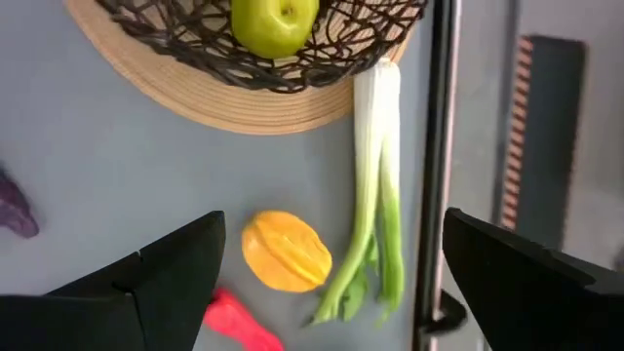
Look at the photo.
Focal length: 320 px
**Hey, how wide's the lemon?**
Close to 9.8 cm.

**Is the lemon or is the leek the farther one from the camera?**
The leek is deeper.

